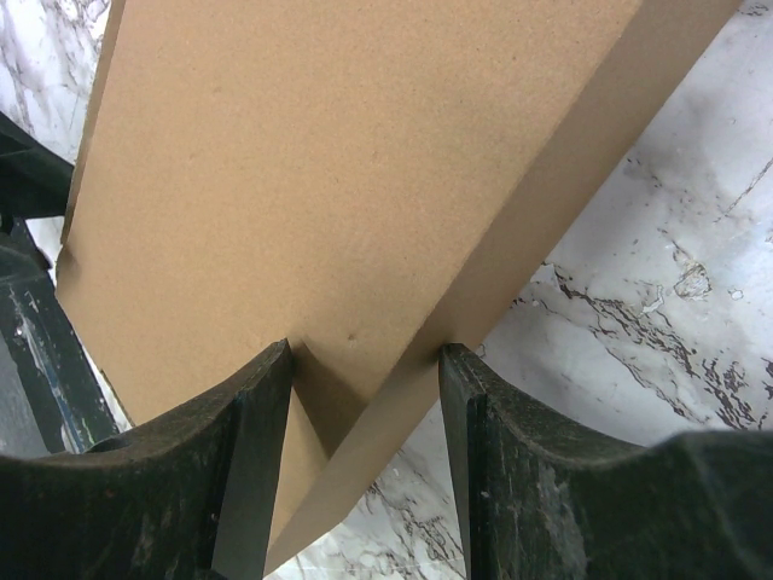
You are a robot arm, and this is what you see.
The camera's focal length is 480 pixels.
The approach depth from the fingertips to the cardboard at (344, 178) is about 3 cm.
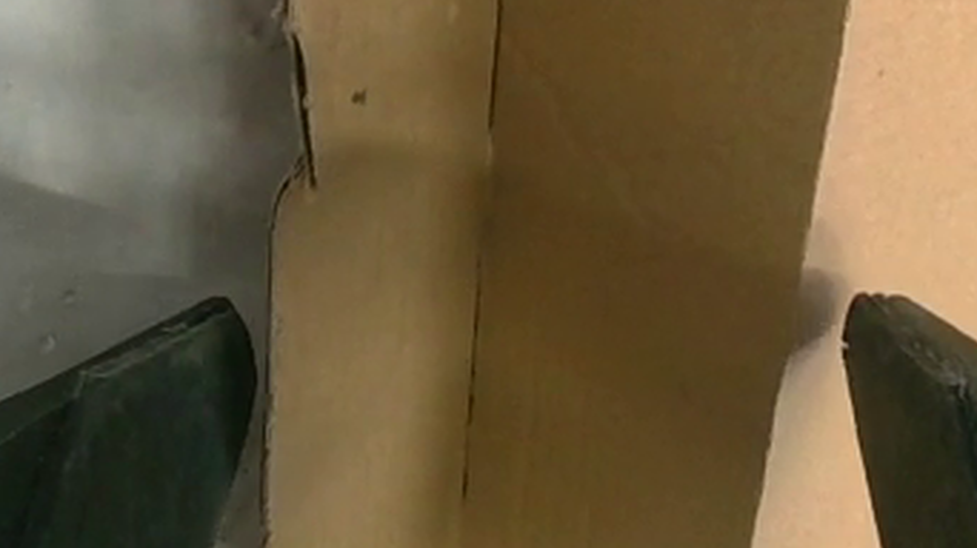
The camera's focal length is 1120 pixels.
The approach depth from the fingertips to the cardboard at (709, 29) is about 2 cm.
